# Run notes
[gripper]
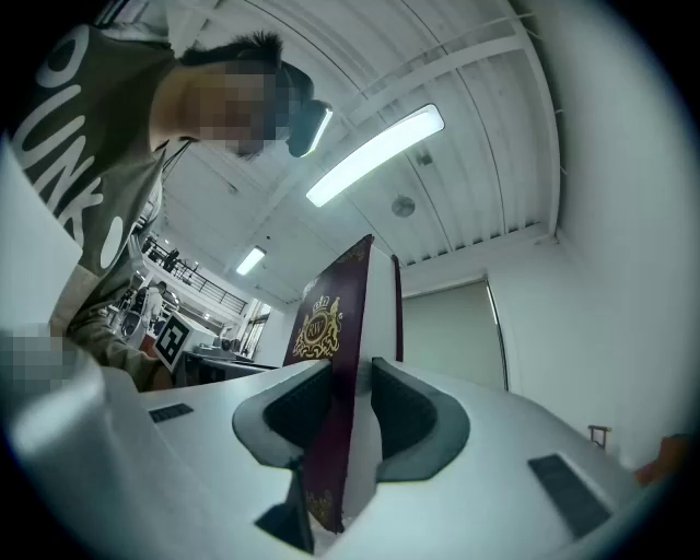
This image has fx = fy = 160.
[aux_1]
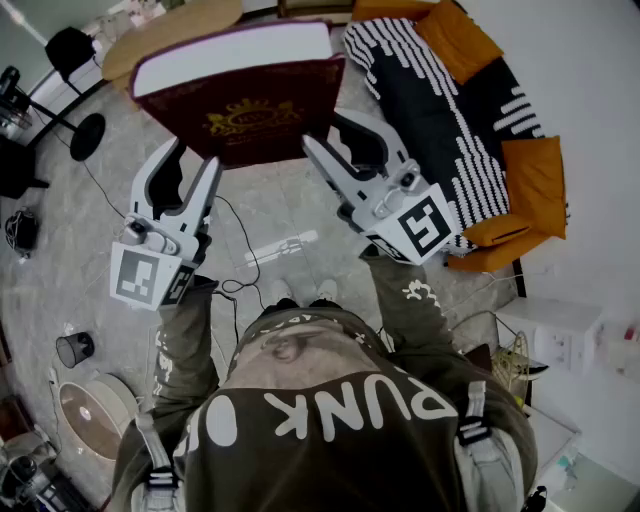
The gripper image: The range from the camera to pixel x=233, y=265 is 3.15 m.
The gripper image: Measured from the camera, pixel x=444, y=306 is 2.03 m away.
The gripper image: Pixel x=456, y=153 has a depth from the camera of 1.10 m.
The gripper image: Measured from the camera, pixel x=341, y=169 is 1.13 m away.
